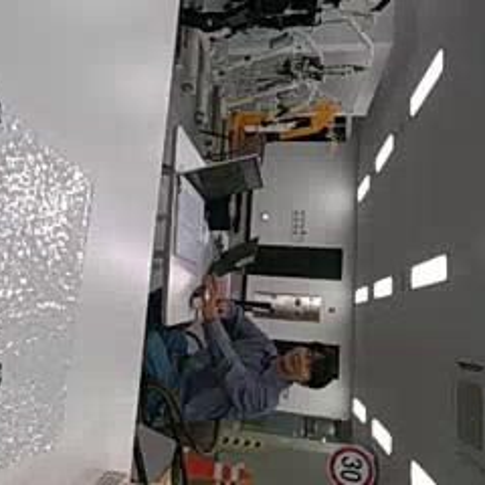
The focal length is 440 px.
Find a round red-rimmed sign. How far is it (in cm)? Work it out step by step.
Location: (350, 463)
Edges: (328, 465), (372, 465)
Size in the image = 372 - 328 = 44 px
Physical size: about 43.6 cm
Distance = focal length * physical size / size in the image = 440 * 43.6 / 44 = 436.0 cm
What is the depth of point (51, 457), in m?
0.423
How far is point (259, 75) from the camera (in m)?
5.257
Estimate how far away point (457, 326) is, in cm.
427.7
